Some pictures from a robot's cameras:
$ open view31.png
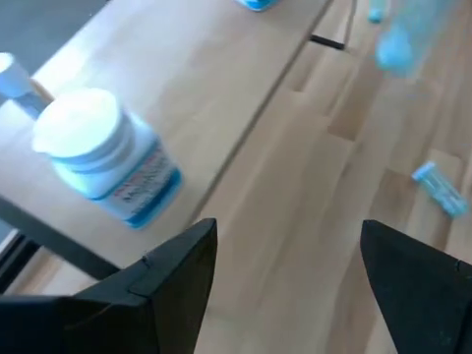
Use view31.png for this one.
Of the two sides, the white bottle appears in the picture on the left.
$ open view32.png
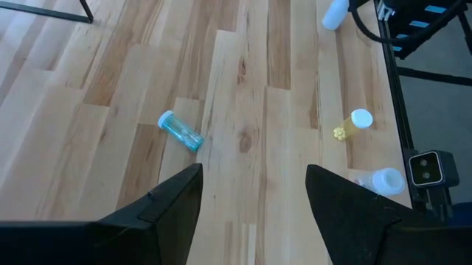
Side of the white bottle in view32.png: right.
